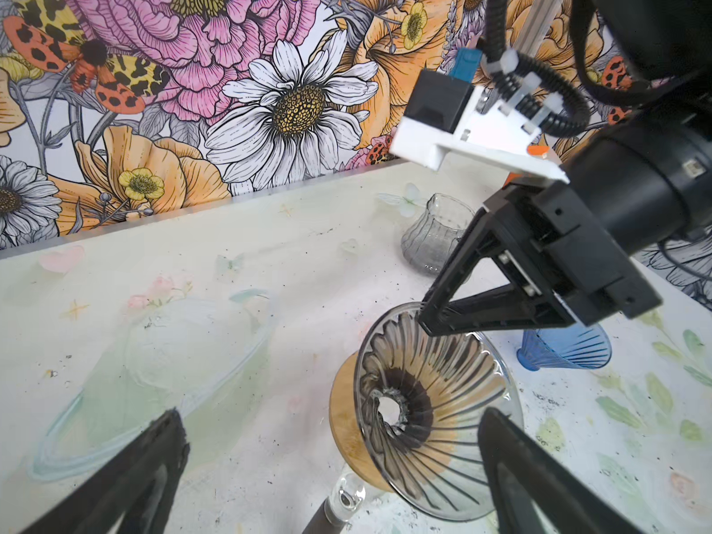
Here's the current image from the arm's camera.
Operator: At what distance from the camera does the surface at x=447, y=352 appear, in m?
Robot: Approximately 0.231 meters
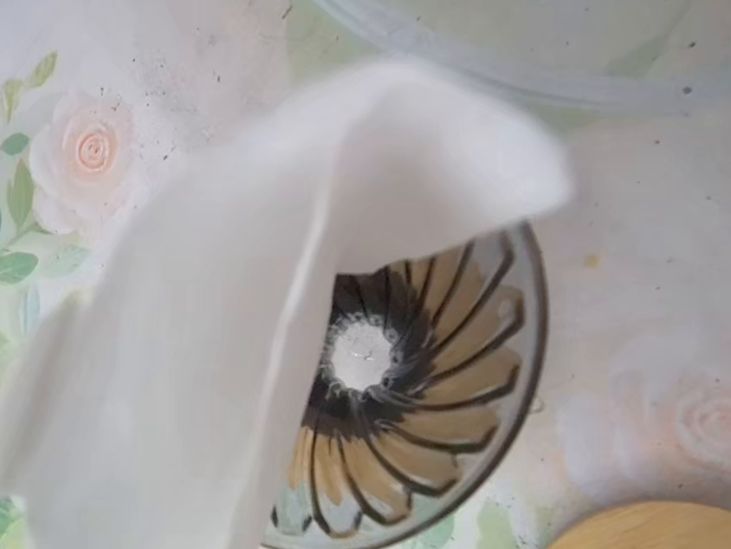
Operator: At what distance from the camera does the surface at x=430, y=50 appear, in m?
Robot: Approximately 0.361 meters
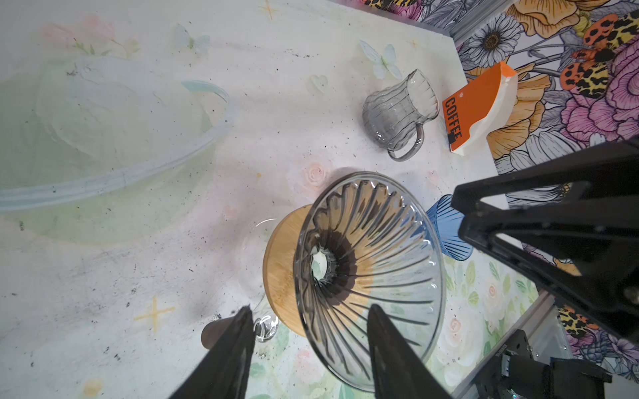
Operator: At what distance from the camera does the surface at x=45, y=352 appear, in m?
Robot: Approximately 0.187 meters
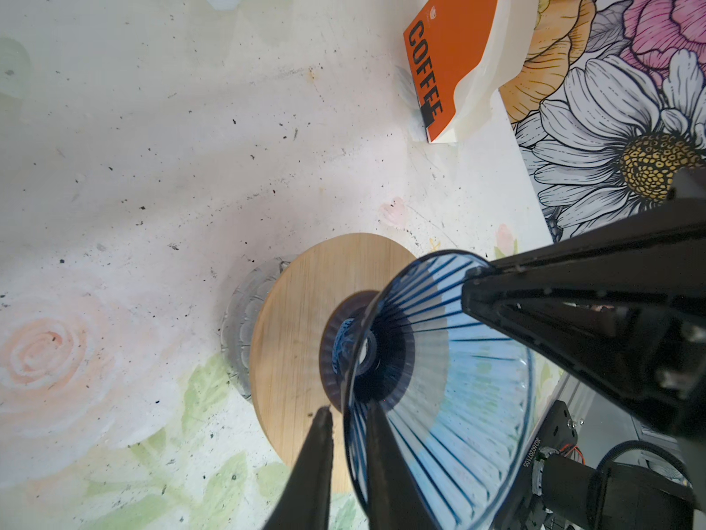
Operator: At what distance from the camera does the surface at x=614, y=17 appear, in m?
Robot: Approximately 0.378 meters
